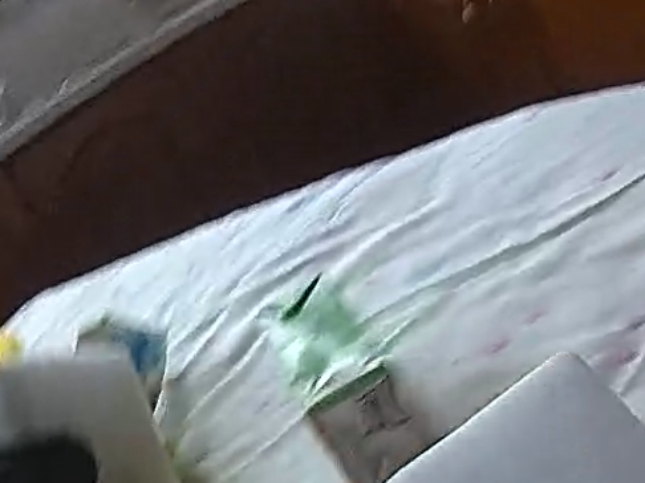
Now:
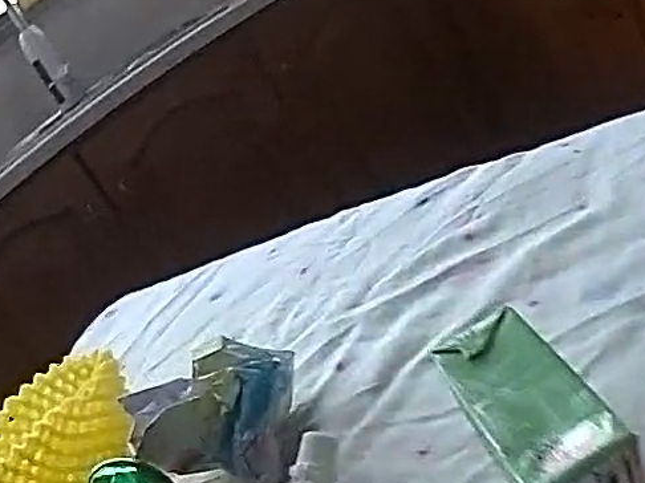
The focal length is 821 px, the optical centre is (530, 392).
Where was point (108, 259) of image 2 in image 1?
[36, 273]
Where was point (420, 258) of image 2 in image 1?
[286, 251]
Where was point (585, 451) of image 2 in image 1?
[351, 376]
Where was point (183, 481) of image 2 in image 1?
hidden
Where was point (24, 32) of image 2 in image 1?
out of view
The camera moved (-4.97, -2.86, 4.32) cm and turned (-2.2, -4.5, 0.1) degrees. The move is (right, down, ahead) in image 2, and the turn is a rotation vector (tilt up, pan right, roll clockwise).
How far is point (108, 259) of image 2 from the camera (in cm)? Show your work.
Match in image 1: (36, 273)
Lens distortion: too large to triangulate
Depth ~ 122.5 cm
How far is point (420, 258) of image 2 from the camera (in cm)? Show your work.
Match in image 1: (286, 251)
Lens distortion: too large to triangulate
Depth ~ 42.3 cm
